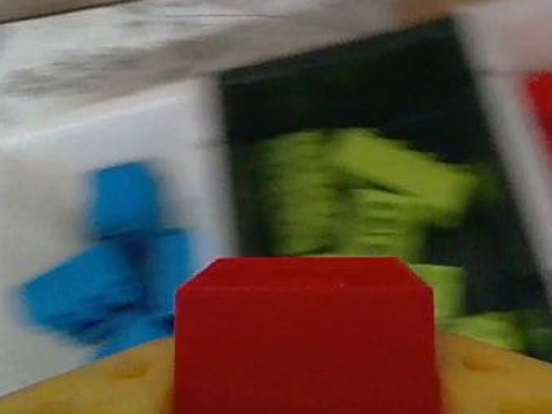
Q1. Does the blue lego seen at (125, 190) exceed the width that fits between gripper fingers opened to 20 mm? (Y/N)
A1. Y

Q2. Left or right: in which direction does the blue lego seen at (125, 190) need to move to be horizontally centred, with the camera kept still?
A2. right

